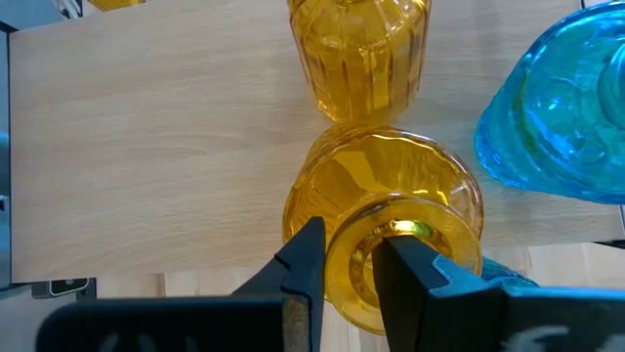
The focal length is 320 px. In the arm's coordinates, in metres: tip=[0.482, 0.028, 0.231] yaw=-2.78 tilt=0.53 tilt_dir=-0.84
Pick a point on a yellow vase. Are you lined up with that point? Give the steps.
Yellow vase: at (387, 185)
Where the gripper would land: (349, 230)
Error right in the picture ≈ 0.013 m
Error up in the picture ≈ 0.015 m
Picture right, in the arm's axes = (cos(yaw), sin(yaw)) = (cos(-2.78), sin(-2.78)) = (-0.935, -0.354)
Picture up, in the arm's axes = (-sin(yaw), cos(yaw)) = (0.354, -0.935)
Move = error right × picture right + error up × picture up = 0.013 × (-0.935, -0.354) + 0.015 × (0.354, -0.935) = (-0.007, -0.019) m
Goal = tip + move = (0.482, 0.028) + (-0.007, -0.019) = (0.475, 0.009) m
Distance to move = √((-0.007)² + (-0.019)²) = 0.02025 m
Lined up (within 0.02 m)? 0.02025 ≥ 0.02, so no
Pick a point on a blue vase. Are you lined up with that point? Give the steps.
Blue vase: at (550, 135)
Where the gripper would land: (349, 230)
Error right in the picture ≈ 0.068 m
Error up in the picture ≈ 0.032 m
Picture right, in the arm's axes = (cos(yaw), sin(yaw)) = (cos(-2.78), sin(-2.78)) = (-0.935, -0.354)
Picture up, in the arm's axes = (-sin(yaw), cos(yaw)) = (0.354, -0.935)
Move = error right × picture right + error up × picture up = 0.068 × (-0.935, -0.354) + 0.032 × (0.354, -0.935) = (-0.052, -0.054) m
Goal = tip + move = (0.482, 0.028) + (-0.052, -0.054) = (0.430, -0.026) m
Distance to move = √((-0.052)² + (-0.054)²) = 0.075 m
Lined up (within 0.02 m)? 0.075 ≥ 0.02, so no
